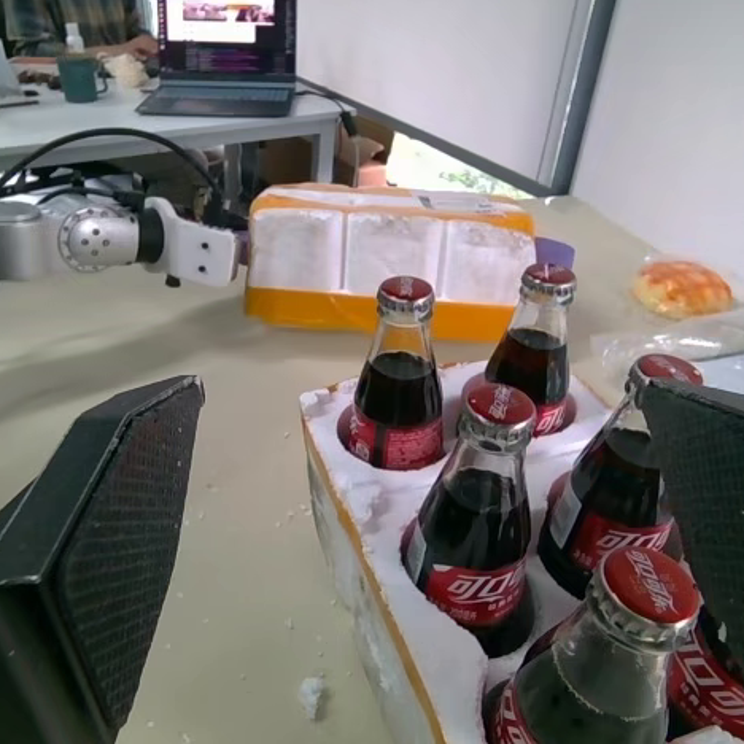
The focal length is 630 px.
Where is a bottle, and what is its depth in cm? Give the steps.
Pixel: (468, 538)
Edges: (415, 520), (530, 520)
Span in the image = 530 - 415 = 115 px
True span ~ 4.7 cm
Distance = focal length * true span / span in the image = 630 * 4.7 / 115 = 25.7 cm
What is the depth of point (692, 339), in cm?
54.9
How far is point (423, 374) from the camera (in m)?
0.321
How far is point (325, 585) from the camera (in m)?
0.368
